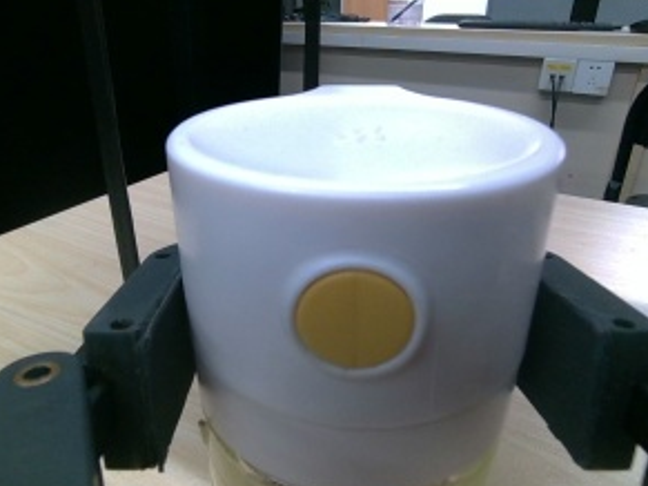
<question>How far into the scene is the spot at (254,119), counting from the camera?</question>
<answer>7.9 centimeters</answer>
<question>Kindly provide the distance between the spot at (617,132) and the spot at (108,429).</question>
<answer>153.9 centimeters</answer>
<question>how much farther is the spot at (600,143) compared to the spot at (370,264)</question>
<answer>129.8 centimeters</answer>
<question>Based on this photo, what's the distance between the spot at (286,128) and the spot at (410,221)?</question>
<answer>3.1 centimeters</answer>
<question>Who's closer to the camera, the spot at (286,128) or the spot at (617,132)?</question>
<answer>the spot at (286,128)</answer>
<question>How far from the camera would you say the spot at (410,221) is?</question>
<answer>5.5 centimeters</answer>
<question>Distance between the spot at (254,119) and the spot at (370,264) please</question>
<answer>3.6 centimeters</answer>
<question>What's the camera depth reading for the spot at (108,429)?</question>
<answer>6.9 centimeters</answer>
